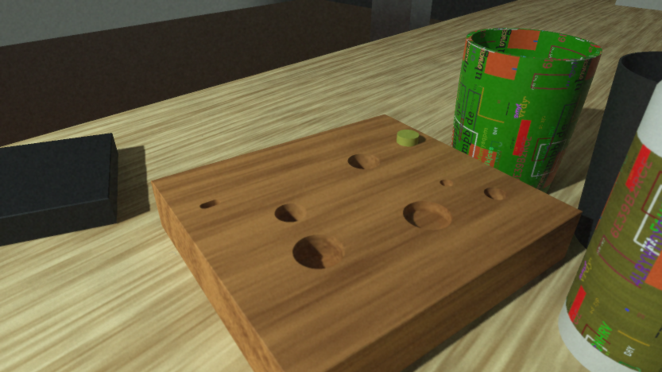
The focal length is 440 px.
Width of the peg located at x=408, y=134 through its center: 17 mm
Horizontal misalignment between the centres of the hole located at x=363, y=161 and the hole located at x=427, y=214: 75 mm
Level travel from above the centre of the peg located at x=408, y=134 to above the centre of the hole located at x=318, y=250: 150 mm
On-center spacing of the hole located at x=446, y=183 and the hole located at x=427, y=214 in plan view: 42 mm
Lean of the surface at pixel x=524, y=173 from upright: 5°
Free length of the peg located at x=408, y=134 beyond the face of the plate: 7 mm
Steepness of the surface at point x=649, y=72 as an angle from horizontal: 87°
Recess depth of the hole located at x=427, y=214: 8 mm
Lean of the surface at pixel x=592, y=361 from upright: 0°
